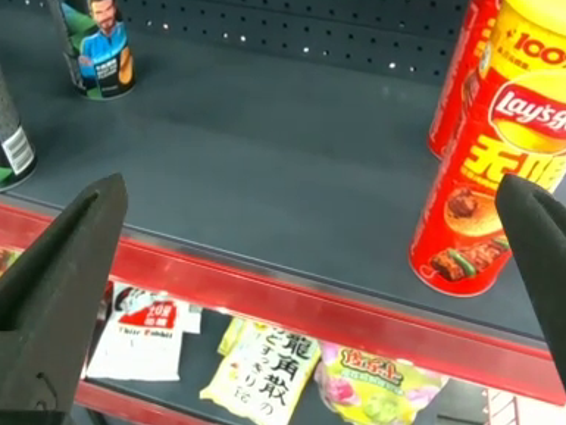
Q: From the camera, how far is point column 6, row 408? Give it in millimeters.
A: 67
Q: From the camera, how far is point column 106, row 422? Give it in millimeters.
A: 1030
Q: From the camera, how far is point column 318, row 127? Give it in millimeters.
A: 472
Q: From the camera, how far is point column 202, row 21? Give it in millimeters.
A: 556
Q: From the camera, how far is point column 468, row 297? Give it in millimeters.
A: 345
